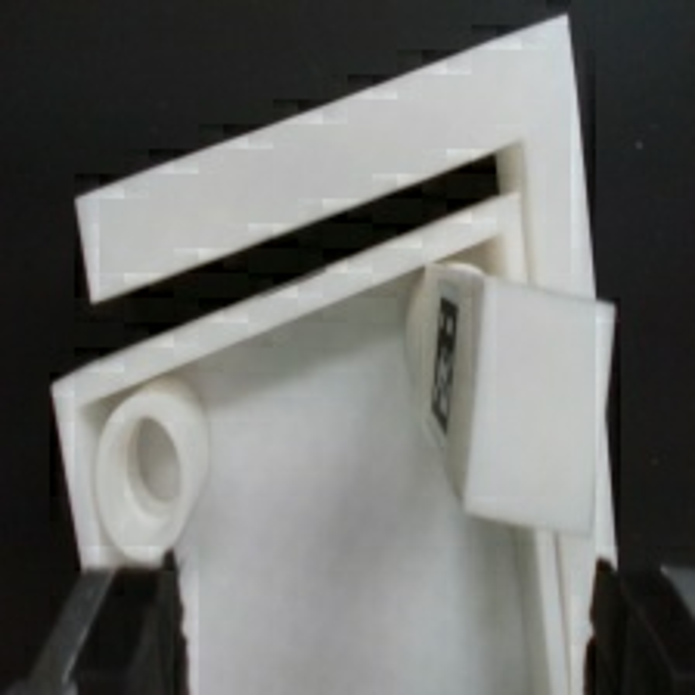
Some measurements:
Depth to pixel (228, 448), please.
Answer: 198 millimeters
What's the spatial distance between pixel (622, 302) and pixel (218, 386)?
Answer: 168 millimeters
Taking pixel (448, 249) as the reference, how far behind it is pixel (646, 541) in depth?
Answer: 42 millimeters
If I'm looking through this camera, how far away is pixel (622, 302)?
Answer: 206 millimeters
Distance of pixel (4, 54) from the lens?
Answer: 187 millimeters
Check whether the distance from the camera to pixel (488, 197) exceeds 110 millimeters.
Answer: Yes
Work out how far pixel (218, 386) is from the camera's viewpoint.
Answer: 196 millimeters
